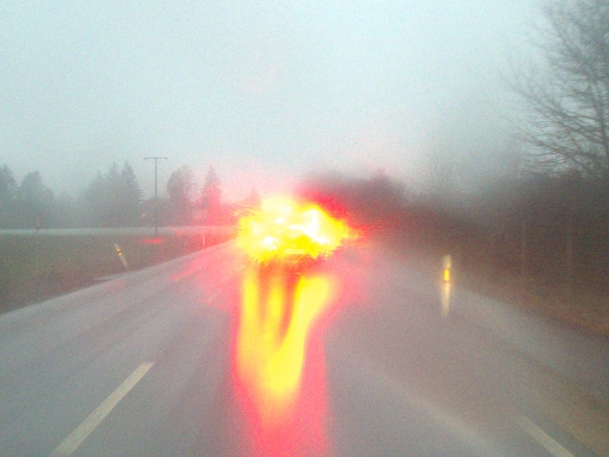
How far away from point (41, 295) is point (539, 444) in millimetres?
17283

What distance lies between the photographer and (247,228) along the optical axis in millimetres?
22412

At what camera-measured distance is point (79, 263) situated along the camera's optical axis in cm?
3391

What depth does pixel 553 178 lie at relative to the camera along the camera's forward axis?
29.2 meters

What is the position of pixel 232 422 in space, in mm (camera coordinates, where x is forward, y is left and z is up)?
(7199, 552, -1424)

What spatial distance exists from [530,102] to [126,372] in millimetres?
25366

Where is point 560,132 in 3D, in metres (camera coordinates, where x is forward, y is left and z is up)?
(29.47, -8.12, 2.89)

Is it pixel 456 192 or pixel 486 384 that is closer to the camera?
pixel 486 384

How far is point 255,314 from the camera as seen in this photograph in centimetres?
2246

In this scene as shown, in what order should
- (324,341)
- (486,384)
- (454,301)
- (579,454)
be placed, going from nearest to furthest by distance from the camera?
1. (579,454)
2. (486,384)
3. (454,301)
4. (324,341)

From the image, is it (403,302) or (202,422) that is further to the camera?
(403,302)

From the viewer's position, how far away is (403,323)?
1500 cm

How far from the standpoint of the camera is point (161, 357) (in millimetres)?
10413

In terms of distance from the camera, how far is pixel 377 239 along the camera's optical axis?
1445 inches

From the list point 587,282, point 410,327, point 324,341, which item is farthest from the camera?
point 587,282

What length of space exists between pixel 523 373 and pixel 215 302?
9.33 m

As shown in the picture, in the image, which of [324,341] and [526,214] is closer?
[324,341]

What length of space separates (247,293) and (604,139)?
15.3m

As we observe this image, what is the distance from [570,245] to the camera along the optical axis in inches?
1000

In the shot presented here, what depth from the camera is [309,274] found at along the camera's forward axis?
74.0 ft

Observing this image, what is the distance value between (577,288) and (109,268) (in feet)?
56.6

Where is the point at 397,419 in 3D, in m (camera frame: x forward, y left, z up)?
(7.46, -0.74, -1.45)

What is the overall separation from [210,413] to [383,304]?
11.2 m
